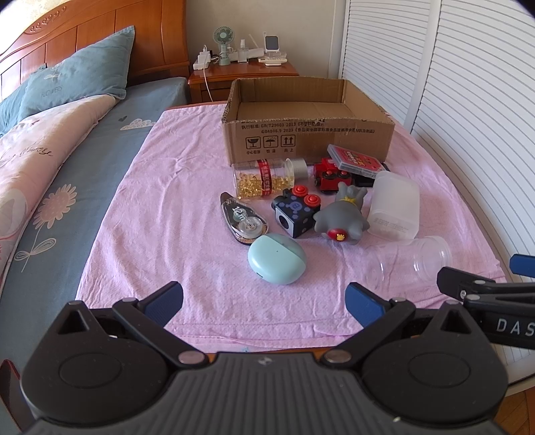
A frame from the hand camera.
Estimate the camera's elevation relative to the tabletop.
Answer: It's 0.221 m up.
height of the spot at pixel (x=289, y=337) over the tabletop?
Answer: It's 0.000 m up.
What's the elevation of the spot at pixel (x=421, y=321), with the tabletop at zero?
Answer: Its height is 0.137 m.
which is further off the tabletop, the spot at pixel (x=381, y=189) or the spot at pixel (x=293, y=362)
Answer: The spot at pixel (x=293, y=362) is higher.
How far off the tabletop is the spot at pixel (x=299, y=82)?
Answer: It's 0.059 m up.
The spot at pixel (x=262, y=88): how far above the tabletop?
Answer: It's 0.044 m up.
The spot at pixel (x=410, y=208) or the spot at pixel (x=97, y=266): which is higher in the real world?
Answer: The spot at pixel (x=410, y=208) is higher.
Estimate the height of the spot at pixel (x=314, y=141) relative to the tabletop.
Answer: It's 0.044 m up.
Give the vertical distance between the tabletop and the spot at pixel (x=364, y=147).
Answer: It's 0.036 m up.
